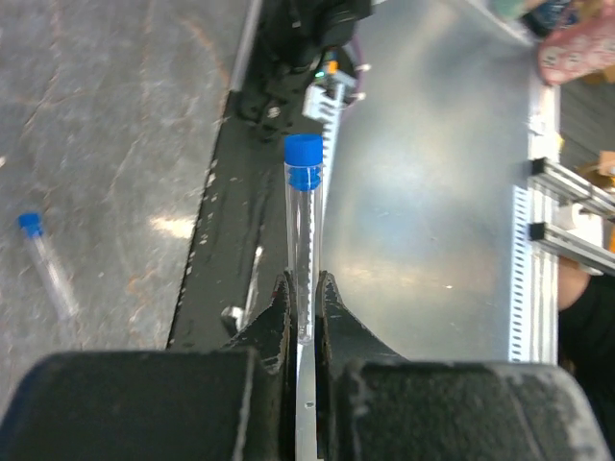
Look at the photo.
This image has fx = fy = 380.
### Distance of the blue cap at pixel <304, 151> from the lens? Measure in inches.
Close to 4.7 inches.

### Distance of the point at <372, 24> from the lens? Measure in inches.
Close to 19.3 inches.

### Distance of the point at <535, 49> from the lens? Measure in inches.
Close to 27.1 inches.

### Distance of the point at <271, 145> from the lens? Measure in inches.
Close to 15.4 inches.

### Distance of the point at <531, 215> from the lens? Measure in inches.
Close to 24.2 inches.

